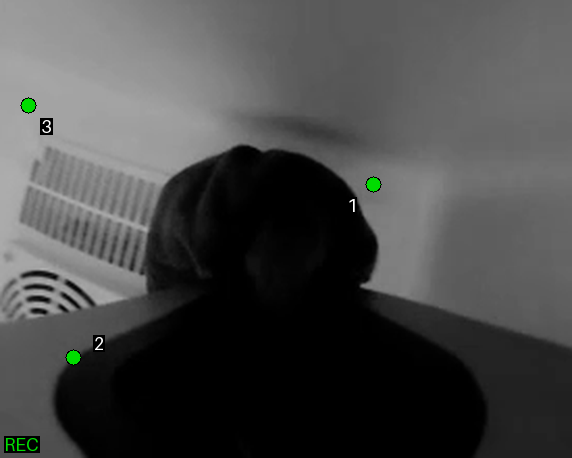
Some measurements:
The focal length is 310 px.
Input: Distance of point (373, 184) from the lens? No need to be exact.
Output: 15 centimeters.
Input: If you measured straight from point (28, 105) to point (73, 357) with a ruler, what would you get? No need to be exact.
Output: 16 centimeters.
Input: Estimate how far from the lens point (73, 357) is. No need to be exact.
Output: 6 centimeters.
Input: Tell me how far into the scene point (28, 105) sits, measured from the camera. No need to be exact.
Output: 14 centimeters.
